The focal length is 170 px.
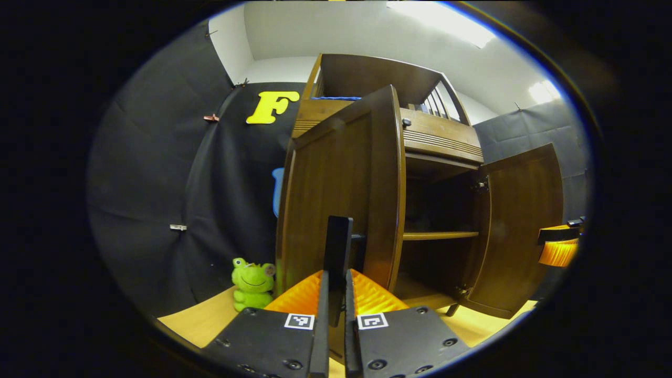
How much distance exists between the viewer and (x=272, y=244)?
28.90 inches

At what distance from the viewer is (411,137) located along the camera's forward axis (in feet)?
1.222

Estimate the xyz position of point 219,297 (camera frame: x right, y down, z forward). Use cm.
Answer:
(-36.2, 37.9, 33.2)

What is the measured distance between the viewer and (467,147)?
1.193ft

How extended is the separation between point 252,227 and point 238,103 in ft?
2.899

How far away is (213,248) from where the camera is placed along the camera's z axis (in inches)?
25.83

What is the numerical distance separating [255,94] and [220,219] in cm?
89.8

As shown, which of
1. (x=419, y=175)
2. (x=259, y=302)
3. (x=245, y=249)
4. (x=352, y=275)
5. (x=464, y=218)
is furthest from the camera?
(x=245, y=249)

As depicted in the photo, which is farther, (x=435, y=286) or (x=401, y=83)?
(x=401, y=83)

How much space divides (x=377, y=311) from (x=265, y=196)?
0.778 meters

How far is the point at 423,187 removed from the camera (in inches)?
27.79

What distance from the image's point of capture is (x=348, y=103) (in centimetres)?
39.5

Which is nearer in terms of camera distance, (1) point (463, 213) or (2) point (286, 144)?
(1) point (463, 213)

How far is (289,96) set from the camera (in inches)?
33.87

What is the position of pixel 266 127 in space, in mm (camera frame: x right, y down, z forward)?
(-367, -399, 808)

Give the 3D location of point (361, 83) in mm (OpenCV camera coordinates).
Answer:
(146, -637, 700)

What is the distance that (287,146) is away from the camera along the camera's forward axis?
803mm

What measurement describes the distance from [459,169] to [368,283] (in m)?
0.490

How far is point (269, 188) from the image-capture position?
0.765 metres

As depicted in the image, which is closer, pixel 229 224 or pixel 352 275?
pixel 352 275

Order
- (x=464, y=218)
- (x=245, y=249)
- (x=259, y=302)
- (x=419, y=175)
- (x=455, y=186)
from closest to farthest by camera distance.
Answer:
(x=259, y=302)
(x=464, y=218)
(x=455, y=186)
(x=419, y=175)
(x=245, y=249)

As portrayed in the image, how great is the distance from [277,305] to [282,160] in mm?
789

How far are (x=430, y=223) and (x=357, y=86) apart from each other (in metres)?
0.867
